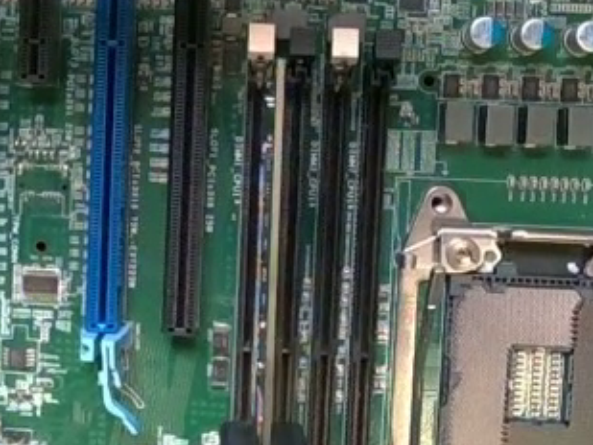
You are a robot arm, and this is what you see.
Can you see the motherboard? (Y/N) Y
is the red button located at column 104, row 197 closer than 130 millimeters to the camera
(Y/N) I don't see the red button anywhere in the frame.
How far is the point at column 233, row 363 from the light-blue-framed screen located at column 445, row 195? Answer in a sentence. This photo doesn't show any light-blue-framed screen.
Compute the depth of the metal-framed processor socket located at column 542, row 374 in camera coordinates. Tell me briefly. Maybe 214 millimeters.
